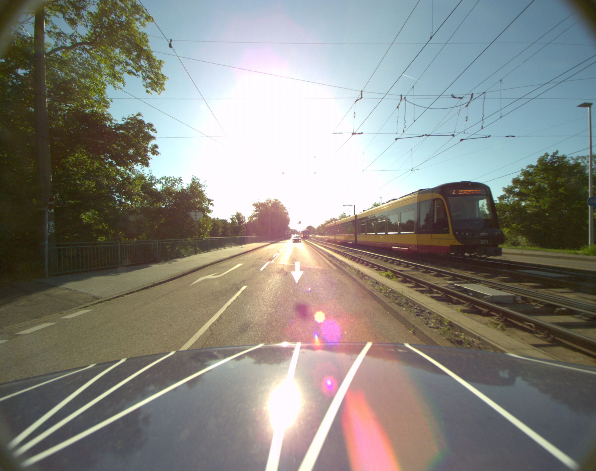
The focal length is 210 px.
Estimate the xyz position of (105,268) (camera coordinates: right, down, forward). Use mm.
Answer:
(-9118, 1422, 9864)

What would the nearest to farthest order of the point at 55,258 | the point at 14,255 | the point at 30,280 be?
the point at 30,280, the point at 14,255, the point at 55,258

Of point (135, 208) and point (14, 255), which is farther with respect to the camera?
point (135, 208)

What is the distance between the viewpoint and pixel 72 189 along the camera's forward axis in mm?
11992

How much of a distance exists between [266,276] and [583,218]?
2659cm

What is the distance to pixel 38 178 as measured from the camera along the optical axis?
8.66 m

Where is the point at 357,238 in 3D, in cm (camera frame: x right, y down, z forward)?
(576, 5, 2067)

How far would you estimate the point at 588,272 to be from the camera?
7.81 m

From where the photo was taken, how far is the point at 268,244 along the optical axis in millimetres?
35179

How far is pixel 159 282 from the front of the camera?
305 inches

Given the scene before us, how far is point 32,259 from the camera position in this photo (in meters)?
8.67

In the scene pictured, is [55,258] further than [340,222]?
No

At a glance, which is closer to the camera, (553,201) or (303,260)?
(303,260)

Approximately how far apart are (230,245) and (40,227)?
18.2 m

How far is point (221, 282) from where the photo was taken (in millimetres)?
7836

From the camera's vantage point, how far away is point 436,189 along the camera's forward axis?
380 inches

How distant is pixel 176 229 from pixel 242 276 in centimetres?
1150

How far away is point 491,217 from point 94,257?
18.6 meters

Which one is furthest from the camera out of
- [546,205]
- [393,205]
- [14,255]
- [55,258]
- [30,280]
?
[546,205]

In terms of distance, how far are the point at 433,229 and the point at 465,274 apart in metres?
2.25

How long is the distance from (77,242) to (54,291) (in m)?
5.81

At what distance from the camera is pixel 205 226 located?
19.6m

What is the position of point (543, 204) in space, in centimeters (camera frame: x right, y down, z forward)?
(2288, -312, 1960)
